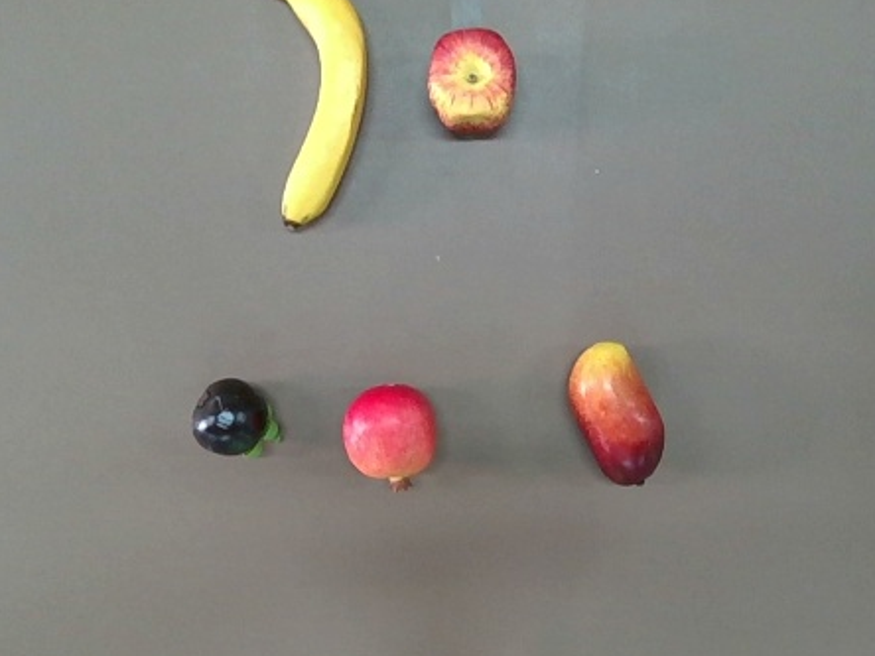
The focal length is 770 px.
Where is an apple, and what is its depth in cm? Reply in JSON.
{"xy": [473, 62], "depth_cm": 54.8}
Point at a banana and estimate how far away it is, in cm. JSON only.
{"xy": [320, 4], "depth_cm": 55.6}
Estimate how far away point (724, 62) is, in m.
0.59
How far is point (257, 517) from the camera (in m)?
0.69
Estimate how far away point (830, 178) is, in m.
0.62
